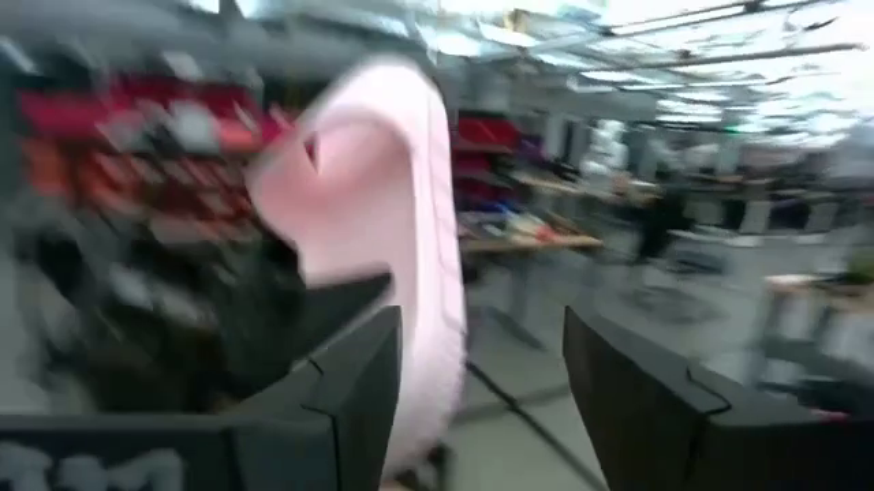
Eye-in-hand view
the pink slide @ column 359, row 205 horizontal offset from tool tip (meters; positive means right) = -0.05
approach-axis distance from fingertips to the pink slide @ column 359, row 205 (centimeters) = 12
